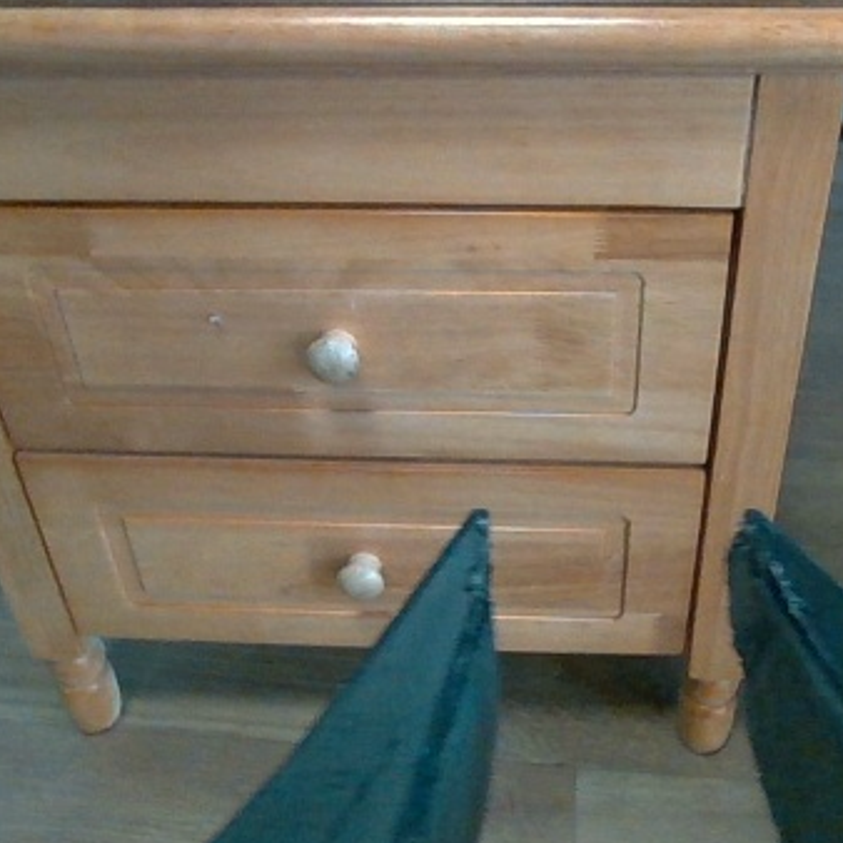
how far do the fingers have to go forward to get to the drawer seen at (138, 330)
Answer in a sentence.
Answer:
Measured along the approach axis, the fingertips are short of the drawer seen at (138, 330) by 13.4 inches.
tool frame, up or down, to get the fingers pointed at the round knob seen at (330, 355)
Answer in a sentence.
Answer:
In the gripper's frame, the vertical direction toward the round knob seen at (330, 355) is down.
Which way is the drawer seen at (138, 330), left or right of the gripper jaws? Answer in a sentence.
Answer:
From the hand's current position, the drawer seen at (138, 330) is to the left.
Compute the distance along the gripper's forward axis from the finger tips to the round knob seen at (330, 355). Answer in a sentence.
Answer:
In the pointing direction, the distance still to close between the jaws and the round knob seen at (330, 355) is 12.5 inches.
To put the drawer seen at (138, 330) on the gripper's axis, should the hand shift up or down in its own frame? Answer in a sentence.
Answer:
To aim directly at the drawer seen at (138, 330), the end effector must shift, in its own frame, down.
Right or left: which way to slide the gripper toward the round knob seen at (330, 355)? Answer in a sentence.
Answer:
Relative to the end effector, the round knob seen at (330, 355) falls on the left.
